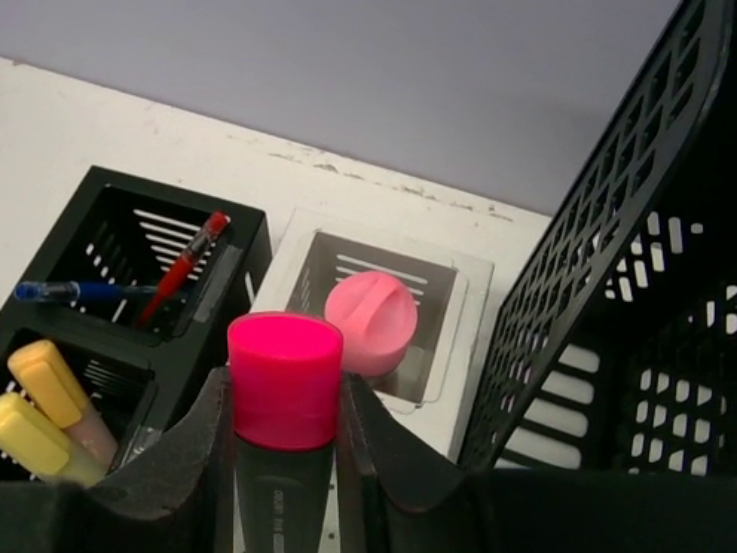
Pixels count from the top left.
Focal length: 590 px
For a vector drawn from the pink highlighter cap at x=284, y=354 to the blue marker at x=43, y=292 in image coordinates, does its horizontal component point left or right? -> Left.
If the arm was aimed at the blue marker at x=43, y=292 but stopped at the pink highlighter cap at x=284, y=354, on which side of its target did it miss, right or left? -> Right.
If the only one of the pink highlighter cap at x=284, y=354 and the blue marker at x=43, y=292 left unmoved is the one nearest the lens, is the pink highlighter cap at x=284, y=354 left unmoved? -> Yes.
